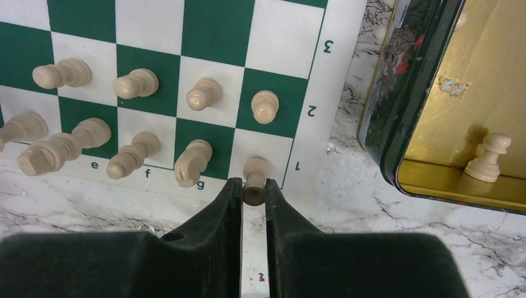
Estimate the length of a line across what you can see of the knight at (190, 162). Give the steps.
Actual size ≈ 1.6 cm
Opposite edges: (179, 155), (204, 170)
Size in pixels = sqrt((204 - 179)^2 + (170 - 155)^2) = 29 px
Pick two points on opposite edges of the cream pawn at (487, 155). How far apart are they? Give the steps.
Actual size ≈ 2.8 cm
Opposite edges: (479, 179), (496, 133)
Size in pixels = sqrt((496 - 479)^2 + (179 - 133)^2) = 49 px
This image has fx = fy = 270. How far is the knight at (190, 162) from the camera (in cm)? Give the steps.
Distance = focal length * actual size / size in pixels = 270 * 1.6 / 29 = 14.9 cm
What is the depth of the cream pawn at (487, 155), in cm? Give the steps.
Distance = focal length * actual size / size in pixels = 270 * 2.8 / 49 = 15.4 cm
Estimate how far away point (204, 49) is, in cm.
15.0
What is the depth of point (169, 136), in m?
0.17
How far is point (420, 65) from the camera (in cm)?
10.8
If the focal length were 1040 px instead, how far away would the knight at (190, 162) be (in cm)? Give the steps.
Distance = focal length * actual size / size in pixels = 1040 * 1.6 / 29 = 57.4 cm
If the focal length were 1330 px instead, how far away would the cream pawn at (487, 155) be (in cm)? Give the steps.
Distance = focal length * actual size / size in pixels = 1330 * 2.8 / 49 = 76.0 cm
